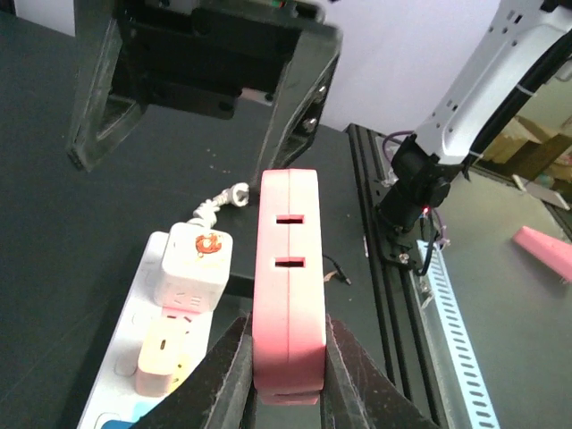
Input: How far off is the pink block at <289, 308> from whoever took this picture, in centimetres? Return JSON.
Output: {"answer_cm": 7.9}
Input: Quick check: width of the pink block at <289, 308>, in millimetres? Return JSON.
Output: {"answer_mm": 16}
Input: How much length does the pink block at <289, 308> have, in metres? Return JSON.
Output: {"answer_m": 0.062}
